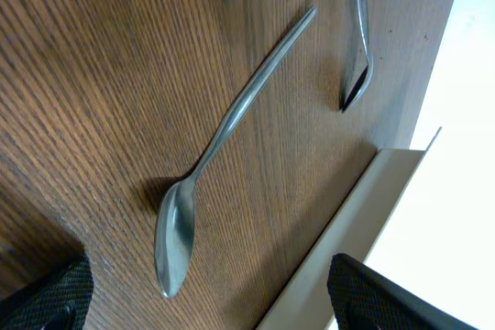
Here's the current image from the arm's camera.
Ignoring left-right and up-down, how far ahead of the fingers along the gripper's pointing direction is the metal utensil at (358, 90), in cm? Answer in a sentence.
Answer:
The axial distance from the jaws to the metal utensil at (358, 90) is 12 centimetres.
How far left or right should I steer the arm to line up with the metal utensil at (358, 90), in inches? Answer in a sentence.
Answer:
The sideways correction needed to align the end effector with the metal utensil at (358, 90) is 4 inches right.
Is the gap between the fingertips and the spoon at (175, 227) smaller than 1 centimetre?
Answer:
No
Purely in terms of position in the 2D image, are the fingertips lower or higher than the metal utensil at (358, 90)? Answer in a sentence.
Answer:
The fingertips are lower in the 2D image.
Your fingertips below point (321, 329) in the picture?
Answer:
No.
